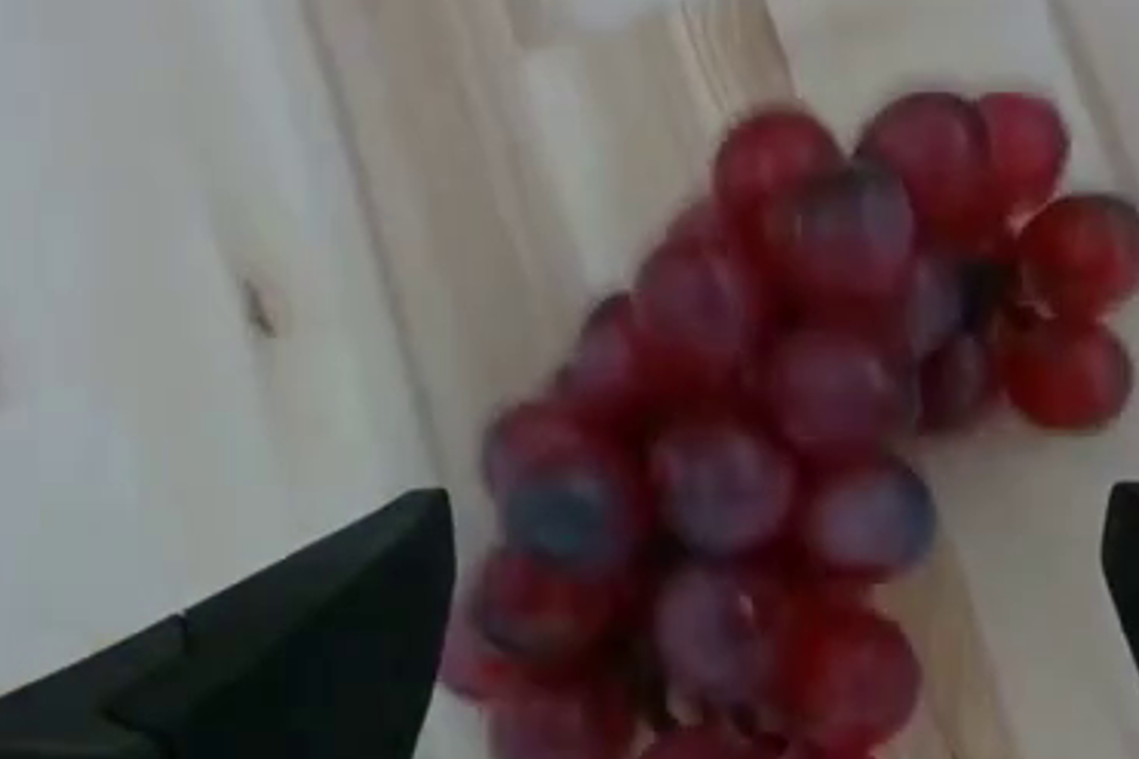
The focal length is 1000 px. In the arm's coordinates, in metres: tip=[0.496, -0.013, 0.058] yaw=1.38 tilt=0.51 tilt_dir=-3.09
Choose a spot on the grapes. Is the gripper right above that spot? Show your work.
Grapes: pixel (787, 520)
Where the gripper would land: (783, 530)
Error right in the picture ≈ 0.001 m
Error up in the picture ≈ 0.001 m
Picture right, in the arm's axes = (cos(yaw), sin(yaw)) = (cos(1.38), sin(1.38)) = (0.190, 0.982)
Picture up, in the arm's axes = (-sin(yaw), cos(yaw)) = (-0.982, 0.190)
Move = error right * picture right + error up * picture up = 0.001 * (0.190, 0.982) + 0.001 * (-0.982, 0.190) = (-0.001, 0.001) m
Goal = tip + move = (0.496, -0.013) + (-0.001, 0.001) = (0.495, -0.012) m
Length of the move = sqrt((-0.001)^2 + 0.001^2) = 0.001 m
Lined up (within 0.02 m)? 0.001 < 0.02, so yes
